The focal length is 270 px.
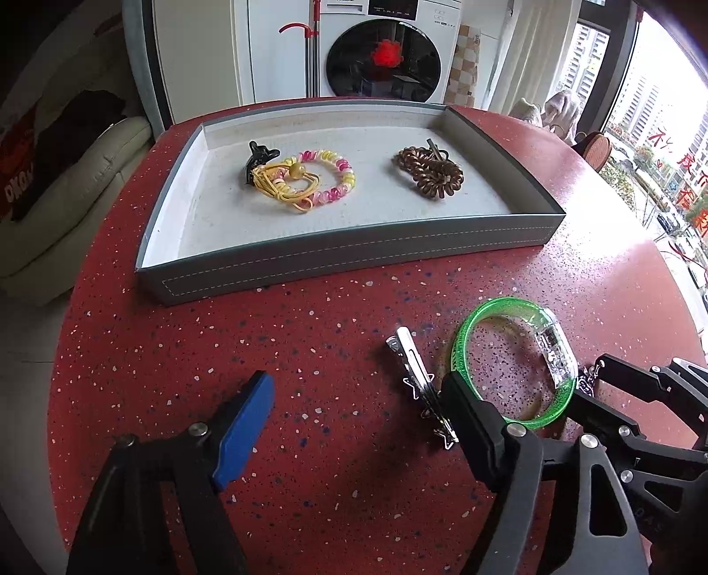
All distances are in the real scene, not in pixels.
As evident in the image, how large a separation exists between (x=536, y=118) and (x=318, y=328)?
0.946 meters

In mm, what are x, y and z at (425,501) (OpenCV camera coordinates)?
(31, 89, 96)

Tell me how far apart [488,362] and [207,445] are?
13.4cm

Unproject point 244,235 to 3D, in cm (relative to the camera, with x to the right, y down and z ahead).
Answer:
(-7.4, -4.4, 16.5)

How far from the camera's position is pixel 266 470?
0.100 metres

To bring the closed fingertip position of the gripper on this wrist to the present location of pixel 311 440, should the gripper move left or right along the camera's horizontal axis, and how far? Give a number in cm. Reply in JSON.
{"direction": "left", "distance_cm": 2.0}

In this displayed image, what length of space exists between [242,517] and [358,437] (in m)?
0.069

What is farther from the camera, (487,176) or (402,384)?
(487,176)

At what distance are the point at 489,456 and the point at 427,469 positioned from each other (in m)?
0.052

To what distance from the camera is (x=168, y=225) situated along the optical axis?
14.8cm

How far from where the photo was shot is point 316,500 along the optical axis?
0.095 metres

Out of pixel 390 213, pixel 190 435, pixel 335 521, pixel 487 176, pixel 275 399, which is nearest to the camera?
pixel 190 435

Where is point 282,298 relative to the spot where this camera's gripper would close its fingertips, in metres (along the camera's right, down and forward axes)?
(-0.041, -0.037, 0.015)

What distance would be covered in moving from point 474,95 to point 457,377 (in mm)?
1492

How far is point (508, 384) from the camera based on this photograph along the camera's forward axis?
127 mm

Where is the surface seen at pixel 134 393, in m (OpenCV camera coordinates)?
(-0.126, 0.052, 0.110)

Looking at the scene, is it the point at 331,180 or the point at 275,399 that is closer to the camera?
the point at 275,399

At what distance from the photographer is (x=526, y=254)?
0.584ft

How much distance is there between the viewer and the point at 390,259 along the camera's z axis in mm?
155

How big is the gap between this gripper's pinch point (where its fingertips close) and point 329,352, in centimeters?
1.7

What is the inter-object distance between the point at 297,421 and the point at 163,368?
8.1cm

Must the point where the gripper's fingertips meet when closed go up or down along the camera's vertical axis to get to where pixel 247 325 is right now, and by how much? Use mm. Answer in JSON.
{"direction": "up", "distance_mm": 22}

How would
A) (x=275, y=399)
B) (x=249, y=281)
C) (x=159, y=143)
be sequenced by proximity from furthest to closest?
1. (x=159, y=143)
2. (x=249, y=281)
3. (x=275, y=399)

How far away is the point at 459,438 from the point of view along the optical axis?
87 millimetres

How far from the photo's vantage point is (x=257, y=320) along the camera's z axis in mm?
138

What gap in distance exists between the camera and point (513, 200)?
206 millimetres

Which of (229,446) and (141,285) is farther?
(141,285)
